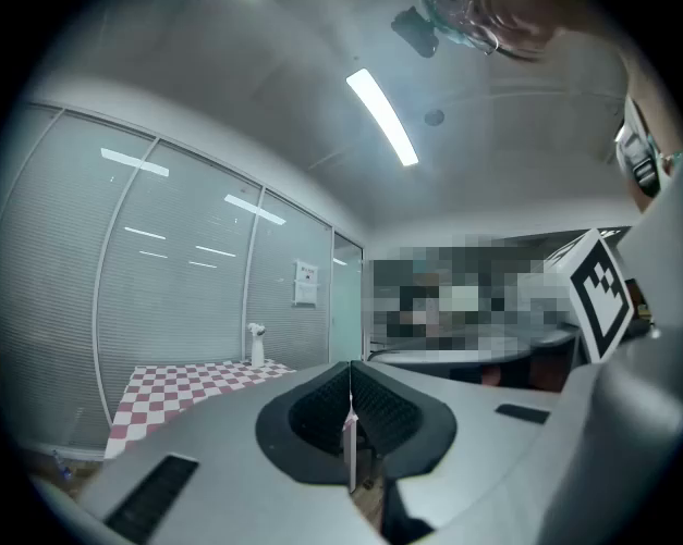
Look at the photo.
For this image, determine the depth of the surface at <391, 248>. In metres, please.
2.85
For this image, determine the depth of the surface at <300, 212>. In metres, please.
1.90
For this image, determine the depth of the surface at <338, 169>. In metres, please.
2.39
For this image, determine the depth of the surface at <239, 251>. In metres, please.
1.27
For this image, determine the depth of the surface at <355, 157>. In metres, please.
2.15
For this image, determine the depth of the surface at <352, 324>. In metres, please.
2.52
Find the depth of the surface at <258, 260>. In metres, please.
1.41
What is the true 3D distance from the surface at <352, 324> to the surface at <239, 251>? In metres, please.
1.91
